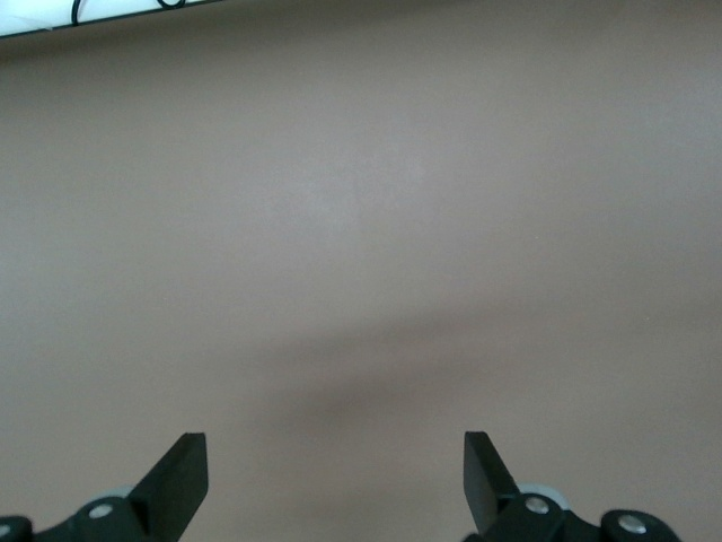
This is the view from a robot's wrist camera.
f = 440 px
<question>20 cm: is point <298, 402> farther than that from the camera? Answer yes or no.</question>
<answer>yes</answer>
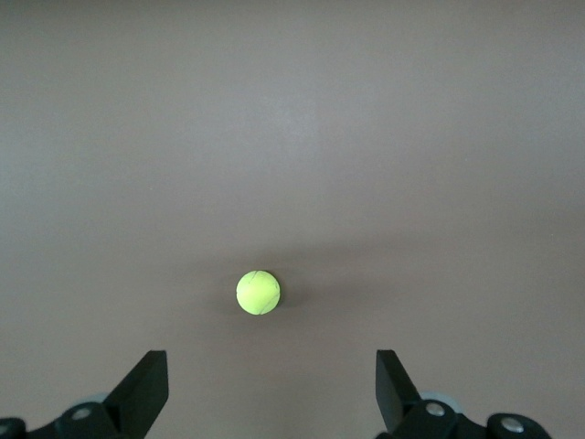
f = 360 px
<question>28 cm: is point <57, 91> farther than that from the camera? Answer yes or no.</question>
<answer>yes</answer>
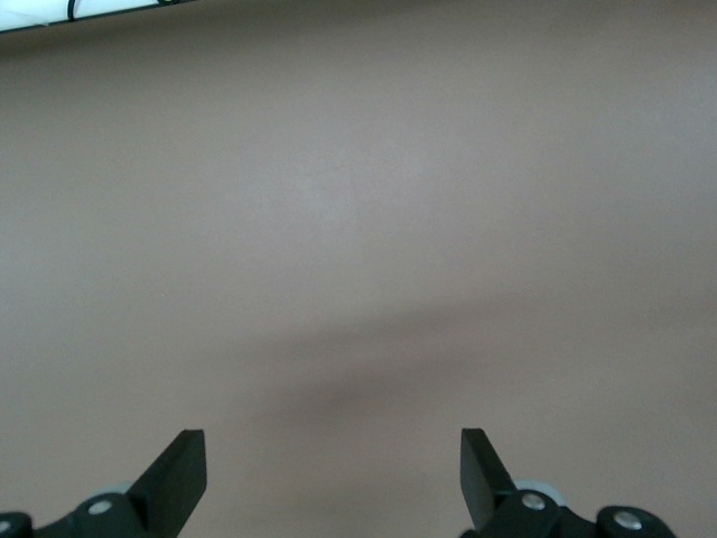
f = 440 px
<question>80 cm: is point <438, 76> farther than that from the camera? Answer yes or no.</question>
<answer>no</answer>
